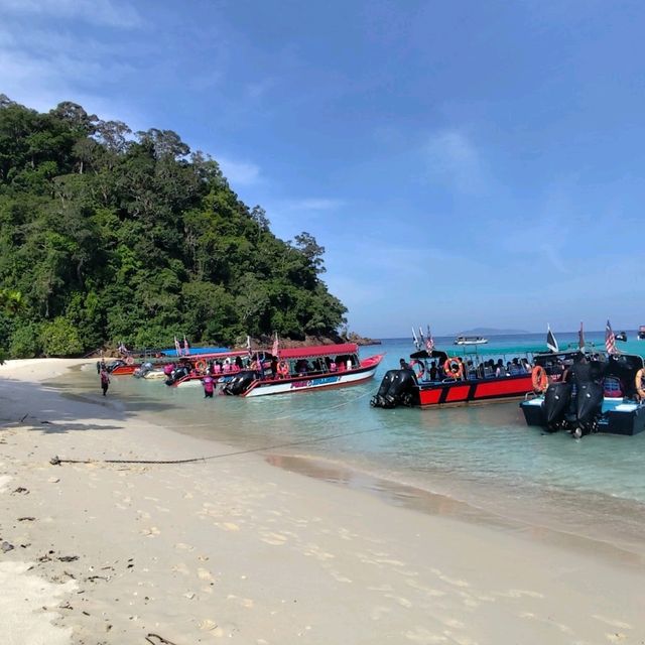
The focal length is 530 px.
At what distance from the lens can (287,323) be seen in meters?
78.6

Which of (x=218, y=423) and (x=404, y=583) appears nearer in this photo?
(x=404, y=583)

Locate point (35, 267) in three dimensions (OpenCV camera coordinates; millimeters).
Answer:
(-32421, -6211, 59844)

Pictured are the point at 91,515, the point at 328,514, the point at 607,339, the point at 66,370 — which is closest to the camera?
the point at 91,515

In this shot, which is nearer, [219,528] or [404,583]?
[404,583]

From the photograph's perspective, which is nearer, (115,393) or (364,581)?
(364,581)

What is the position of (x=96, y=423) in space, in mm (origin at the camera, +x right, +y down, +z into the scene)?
(-6893, 3086, 16125)

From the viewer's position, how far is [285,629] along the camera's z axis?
380 centimetres

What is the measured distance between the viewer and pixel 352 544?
604 cm

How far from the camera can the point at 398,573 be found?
5.14 metres

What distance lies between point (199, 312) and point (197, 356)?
107 feet

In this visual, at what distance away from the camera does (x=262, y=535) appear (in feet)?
19.8

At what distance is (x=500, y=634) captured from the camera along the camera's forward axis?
13.1ft

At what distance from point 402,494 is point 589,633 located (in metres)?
5.19

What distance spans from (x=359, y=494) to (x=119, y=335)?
5933 centimetres

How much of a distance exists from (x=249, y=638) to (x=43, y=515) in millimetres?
3445

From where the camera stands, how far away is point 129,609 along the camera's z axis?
3.85m

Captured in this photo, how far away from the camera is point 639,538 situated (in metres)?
7.14

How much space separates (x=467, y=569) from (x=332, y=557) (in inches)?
54.6

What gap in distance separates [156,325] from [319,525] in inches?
2413

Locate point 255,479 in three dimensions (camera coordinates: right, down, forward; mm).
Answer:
(-1206, 2820, 9523)

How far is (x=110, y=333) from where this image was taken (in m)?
63.6

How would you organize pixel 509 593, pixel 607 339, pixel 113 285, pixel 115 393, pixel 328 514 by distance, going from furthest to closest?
pixel 113 285, pixel 115 393, pixel 607 339, pixel 328 514, pixel 509 593
